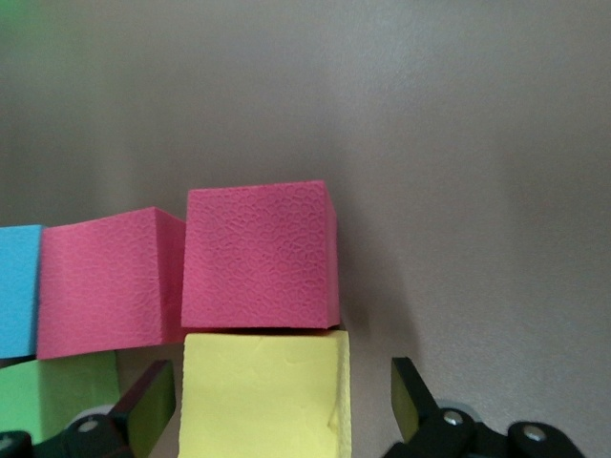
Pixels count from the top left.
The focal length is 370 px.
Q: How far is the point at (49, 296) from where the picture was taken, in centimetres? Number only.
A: 16.1
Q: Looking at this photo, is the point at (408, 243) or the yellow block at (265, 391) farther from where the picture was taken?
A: point at (408, 243)
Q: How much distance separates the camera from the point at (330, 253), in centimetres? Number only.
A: 16.1
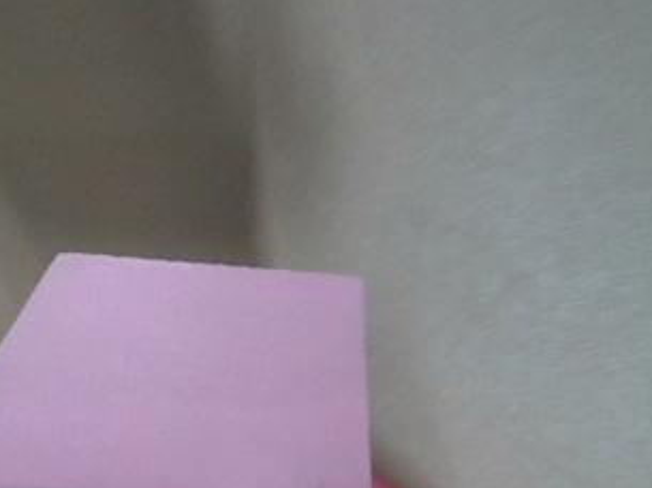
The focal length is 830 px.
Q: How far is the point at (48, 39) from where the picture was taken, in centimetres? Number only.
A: 21.2
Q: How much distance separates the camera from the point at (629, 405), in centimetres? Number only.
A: 24.9
